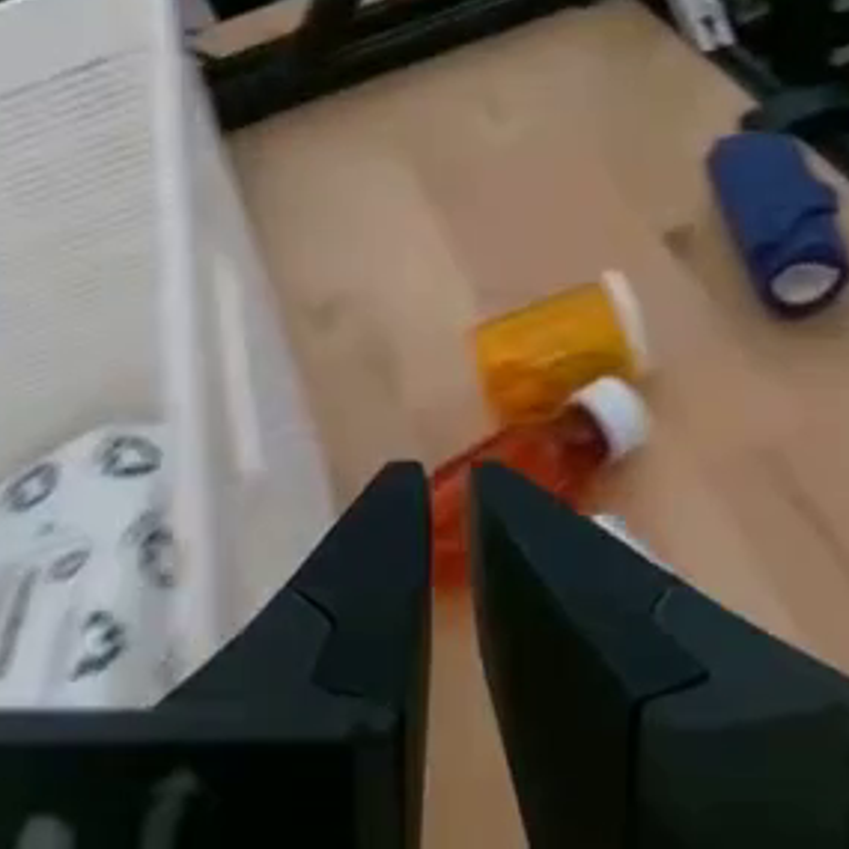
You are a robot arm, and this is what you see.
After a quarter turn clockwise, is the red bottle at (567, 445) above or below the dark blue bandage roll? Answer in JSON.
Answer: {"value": "above"}
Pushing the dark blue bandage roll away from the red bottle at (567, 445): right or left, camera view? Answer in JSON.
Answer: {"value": "right"}
